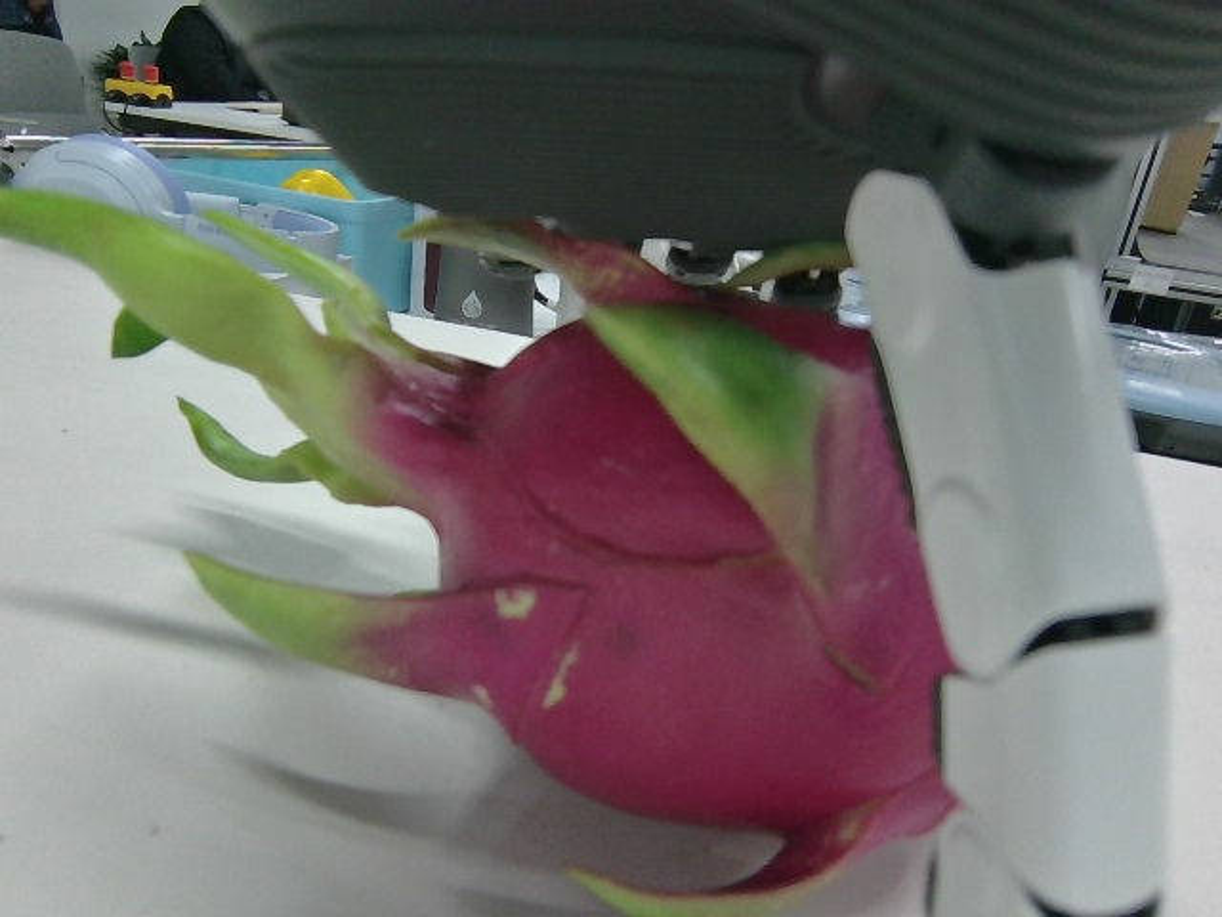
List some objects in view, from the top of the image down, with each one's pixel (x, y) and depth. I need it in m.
1. white headphones: [113, 170]; 0.507 m
2. yellow plastic object: [323, 182]; 0.814 m
3. light blue plastic basket: [369, 226]; 0.684 m

